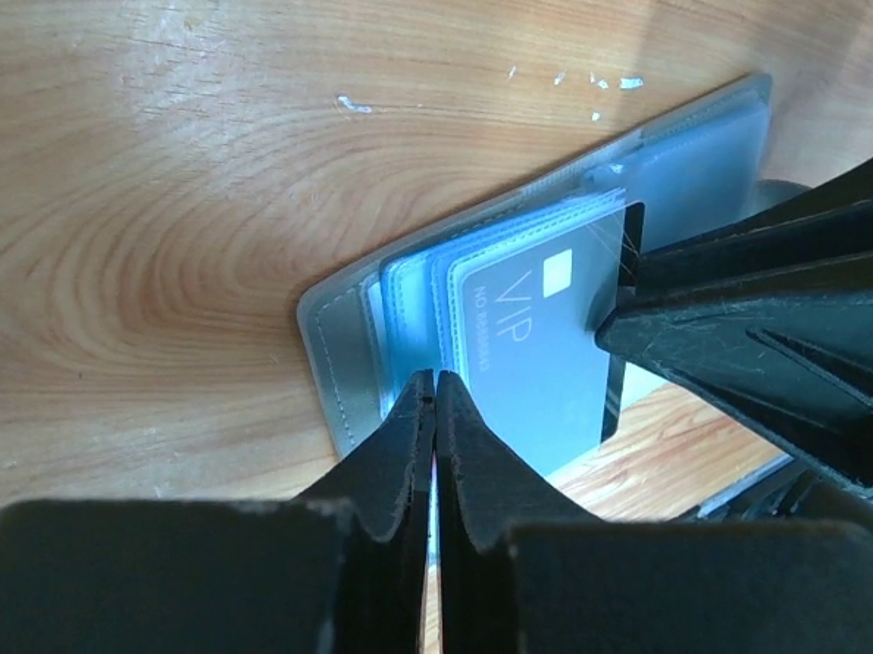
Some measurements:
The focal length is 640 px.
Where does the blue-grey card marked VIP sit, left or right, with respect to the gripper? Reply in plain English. right
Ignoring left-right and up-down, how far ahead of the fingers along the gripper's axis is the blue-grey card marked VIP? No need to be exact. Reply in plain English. The blue-grey card marked VIP: 0.02 m.
